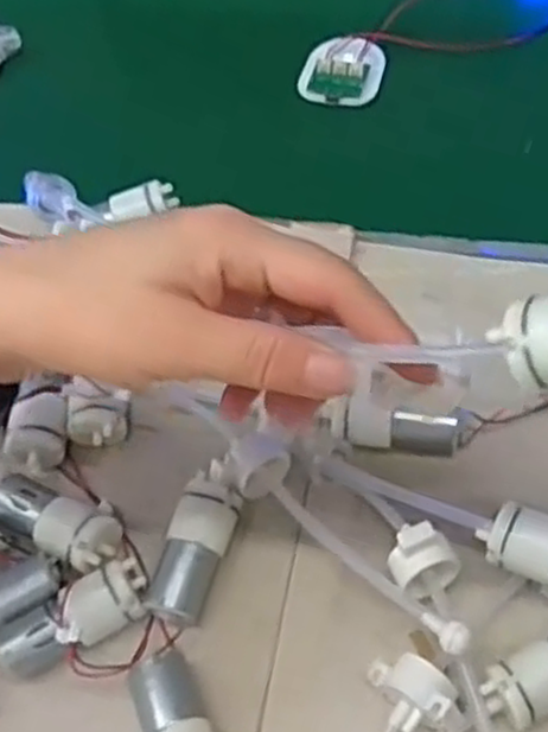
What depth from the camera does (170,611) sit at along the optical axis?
0.376 m

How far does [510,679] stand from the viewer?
0.327 m

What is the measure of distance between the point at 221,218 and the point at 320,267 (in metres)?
0.033

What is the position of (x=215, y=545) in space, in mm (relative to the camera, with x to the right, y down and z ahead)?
(-25, 78, 390)

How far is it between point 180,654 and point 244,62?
721 mm

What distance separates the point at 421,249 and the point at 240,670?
234 mm

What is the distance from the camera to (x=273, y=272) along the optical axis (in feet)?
0.914

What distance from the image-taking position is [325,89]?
56.4cm

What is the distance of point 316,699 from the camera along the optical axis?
0.363m

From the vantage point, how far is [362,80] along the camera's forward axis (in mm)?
561

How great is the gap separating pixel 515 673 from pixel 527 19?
0.440m

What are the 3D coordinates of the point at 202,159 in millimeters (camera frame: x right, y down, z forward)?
(-75, -225, 1022)

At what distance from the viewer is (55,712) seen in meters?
0.383

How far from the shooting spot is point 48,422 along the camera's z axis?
434 mm

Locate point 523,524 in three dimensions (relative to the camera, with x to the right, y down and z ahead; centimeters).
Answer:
(9.8, 6.3, 33.9)

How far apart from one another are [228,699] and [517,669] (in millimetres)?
120

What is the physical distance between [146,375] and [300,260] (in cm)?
5.8

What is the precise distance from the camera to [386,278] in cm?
48.0
